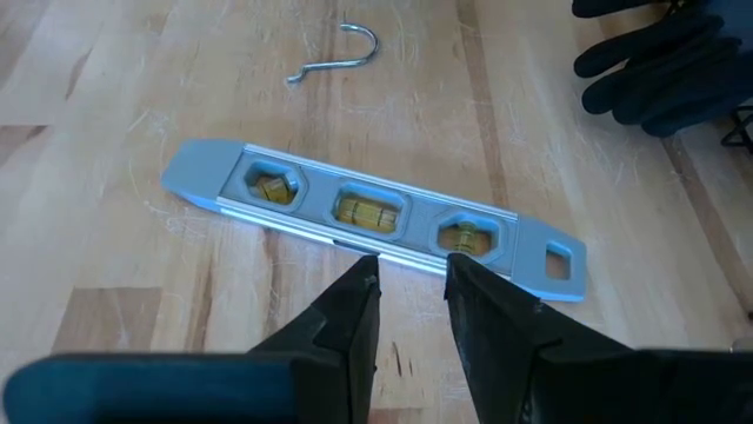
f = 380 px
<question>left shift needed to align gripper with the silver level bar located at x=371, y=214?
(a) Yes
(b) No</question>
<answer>(a) Yes</answer>
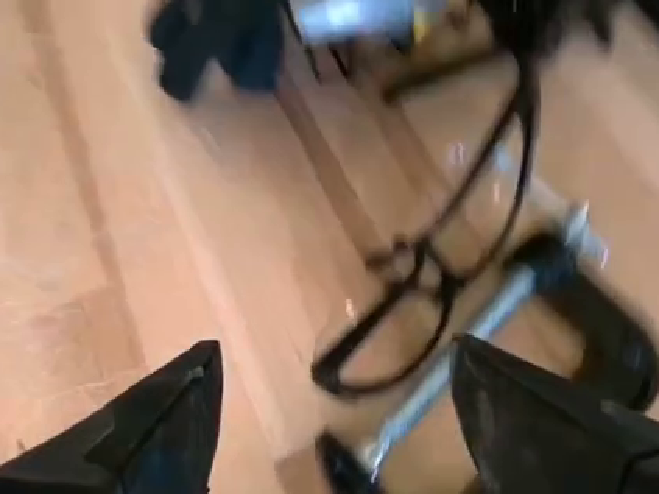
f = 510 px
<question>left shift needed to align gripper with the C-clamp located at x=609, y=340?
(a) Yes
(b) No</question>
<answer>(b) No</answer>
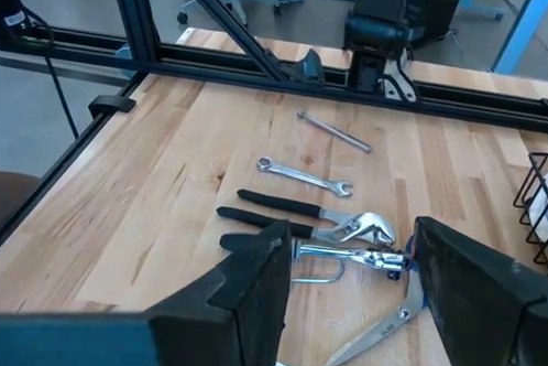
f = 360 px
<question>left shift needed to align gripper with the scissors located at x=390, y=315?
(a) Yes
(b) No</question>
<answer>(b) No</answer>
